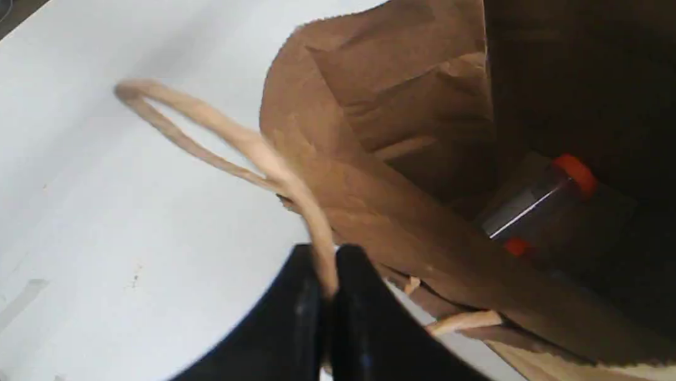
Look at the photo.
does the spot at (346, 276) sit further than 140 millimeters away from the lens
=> no
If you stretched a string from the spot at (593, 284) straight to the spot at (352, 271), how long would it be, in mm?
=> 282
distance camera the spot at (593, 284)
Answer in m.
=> 0.341
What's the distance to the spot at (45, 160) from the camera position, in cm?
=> 64.7
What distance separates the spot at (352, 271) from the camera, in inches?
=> 4.1
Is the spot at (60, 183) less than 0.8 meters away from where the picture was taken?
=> yes
